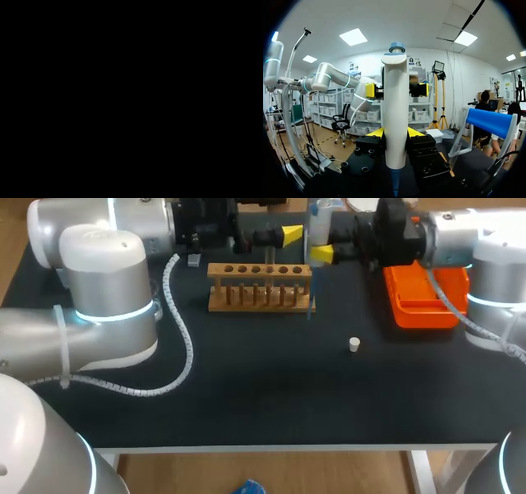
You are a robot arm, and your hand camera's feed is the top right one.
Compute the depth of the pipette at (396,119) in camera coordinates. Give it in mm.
81 mm.

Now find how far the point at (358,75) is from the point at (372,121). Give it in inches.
46.4 in.

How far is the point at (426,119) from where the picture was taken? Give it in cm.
193.3 cm.

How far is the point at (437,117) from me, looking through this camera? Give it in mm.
2235 mm.

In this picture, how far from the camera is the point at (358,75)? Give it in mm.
2044 mm.

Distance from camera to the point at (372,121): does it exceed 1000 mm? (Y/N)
Y.

